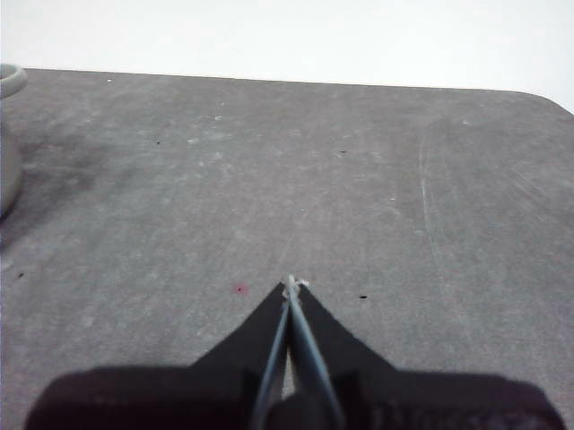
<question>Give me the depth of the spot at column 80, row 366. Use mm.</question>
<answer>Depth: 236 millimeters.</answer>
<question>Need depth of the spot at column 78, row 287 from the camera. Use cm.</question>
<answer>Around 28.9 centimeters.</answer>
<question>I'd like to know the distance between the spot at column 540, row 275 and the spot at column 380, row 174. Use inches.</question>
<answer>About 7.3 inches, straight-line.</answer>
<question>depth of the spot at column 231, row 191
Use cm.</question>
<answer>40.6 centimeters or so.</answer>
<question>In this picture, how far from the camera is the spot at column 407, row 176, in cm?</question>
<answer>Roughly 44.7 centimeters.</answer>
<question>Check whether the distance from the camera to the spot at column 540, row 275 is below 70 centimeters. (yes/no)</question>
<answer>yes</answer>
